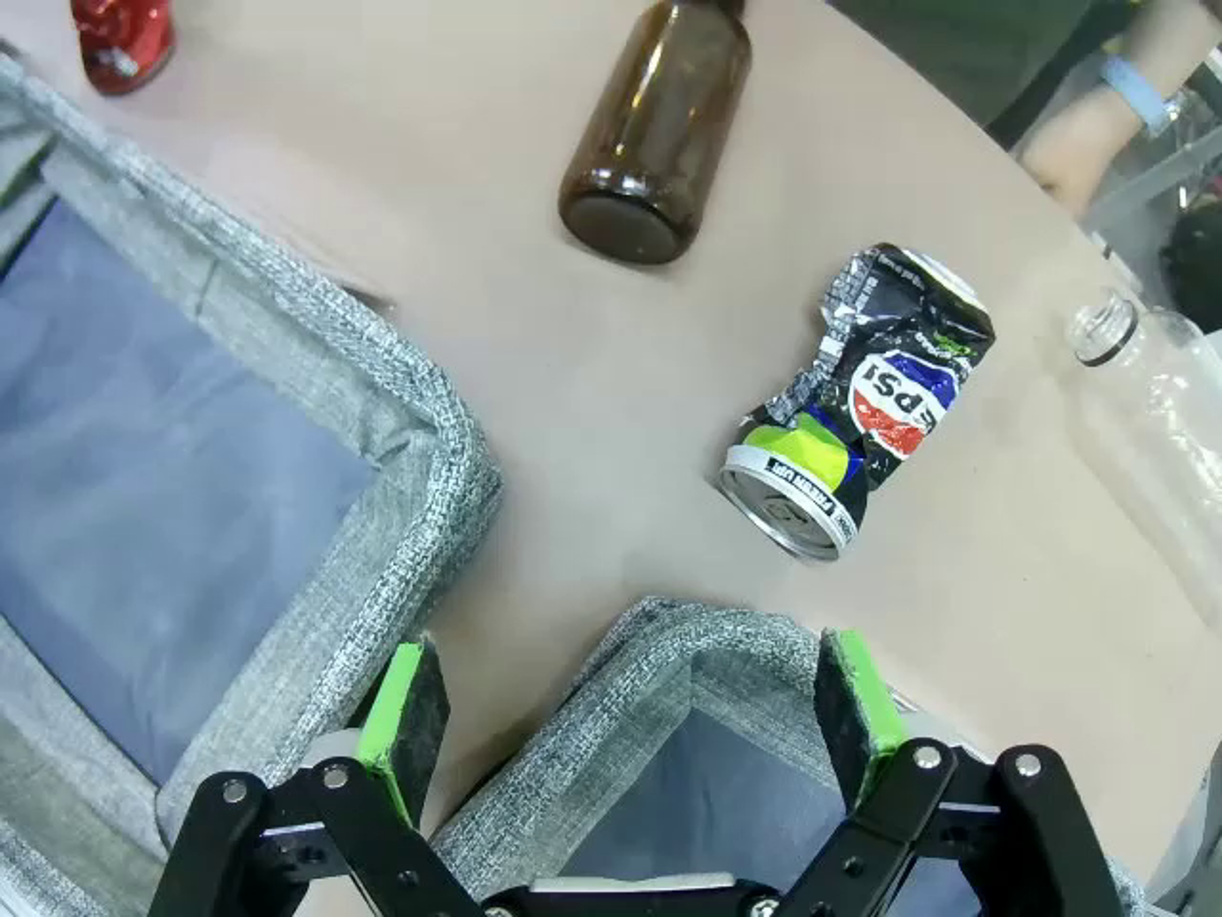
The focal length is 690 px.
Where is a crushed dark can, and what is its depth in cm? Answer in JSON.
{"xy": [860, 402], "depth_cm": 24.2}
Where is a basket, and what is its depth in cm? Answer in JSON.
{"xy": [657, 642], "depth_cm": 17.9}
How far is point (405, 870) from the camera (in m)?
0.08
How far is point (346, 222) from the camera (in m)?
0.26
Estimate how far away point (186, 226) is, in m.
0.16
